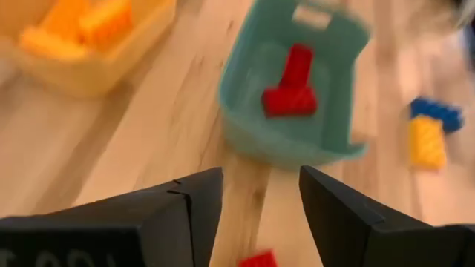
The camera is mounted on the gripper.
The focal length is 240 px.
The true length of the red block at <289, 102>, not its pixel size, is 6.7 centimetres.
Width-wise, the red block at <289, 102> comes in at 3.1 centimetres.
